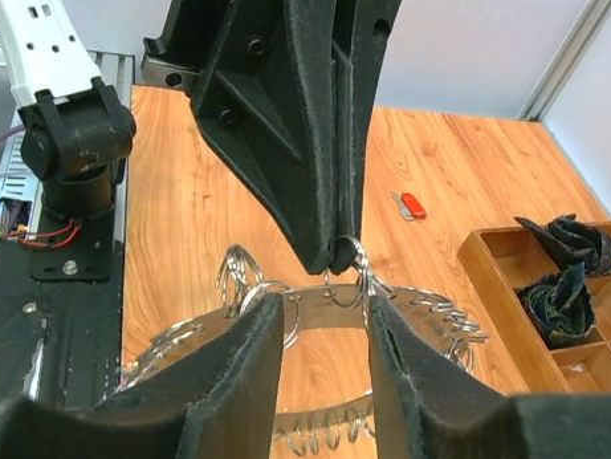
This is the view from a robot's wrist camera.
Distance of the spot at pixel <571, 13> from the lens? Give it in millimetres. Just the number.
839
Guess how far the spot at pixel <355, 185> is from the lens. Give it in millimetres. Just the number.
169
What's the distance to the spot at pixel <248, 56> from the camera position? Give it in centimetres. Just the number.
18.4
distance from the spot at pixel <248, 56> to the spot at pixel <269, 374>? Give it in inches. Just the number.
4.5
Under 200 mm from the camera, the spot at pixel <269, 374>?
Yes.
